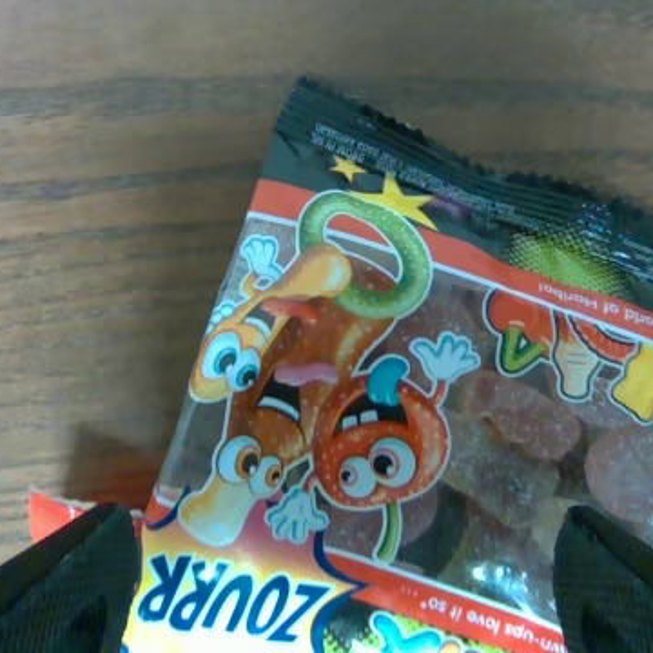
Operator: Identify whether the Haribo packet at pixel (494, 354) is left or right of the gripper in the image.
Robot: right
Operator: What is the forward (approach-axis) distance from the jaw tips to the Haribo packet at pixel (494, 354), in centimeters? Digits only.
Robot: 2.5
